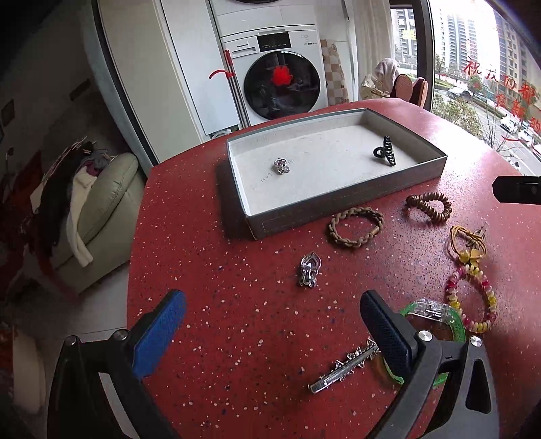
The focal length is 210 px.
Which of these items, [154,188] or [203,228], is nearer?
[203,228]

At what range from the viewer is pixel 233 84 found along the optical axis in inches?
33.23

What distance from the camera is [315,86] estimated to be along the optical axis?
3.619 ft

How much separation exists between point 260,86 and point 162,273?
4.043 ft

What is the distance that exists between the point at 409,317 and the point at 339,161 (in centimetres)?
22.6

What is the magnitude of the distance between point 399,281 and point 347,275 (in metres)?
0.049

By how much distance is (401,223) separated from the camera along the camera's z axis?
19.5cm

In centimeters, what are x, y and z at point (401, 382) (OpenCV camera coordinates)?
(9.6, 11.2, 10.1)

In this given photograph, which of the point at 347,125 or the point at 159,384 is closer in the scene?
the point at 159,384

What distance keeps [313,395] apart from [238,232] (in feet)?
0.593

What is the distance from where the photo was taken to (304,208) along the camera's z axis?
20.0cm

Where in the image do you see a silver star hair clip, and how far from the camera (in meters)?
[342, 370], 0.117 meters

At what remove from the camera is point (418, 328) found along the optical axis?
0.413 ft

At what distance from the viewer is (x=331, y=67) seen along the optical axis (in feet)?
3.482

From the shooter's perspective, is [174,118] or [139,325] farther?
[174,118]

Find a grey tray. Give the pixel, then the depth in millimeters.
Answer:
(338,207), 213 millimeters

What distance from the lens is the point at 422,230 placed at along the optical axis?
184mm

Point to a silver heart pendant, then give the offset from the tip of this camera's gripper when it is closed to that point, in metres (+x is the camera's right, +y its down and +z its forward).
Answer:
(281,165), offset (0.013, -0.126, 0.152)

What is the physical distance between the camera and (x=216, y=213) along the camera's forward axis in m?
0.263

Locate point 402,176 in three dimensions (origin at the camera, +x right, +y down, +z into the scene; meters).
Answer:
(0.152, -0.064, 0.205)
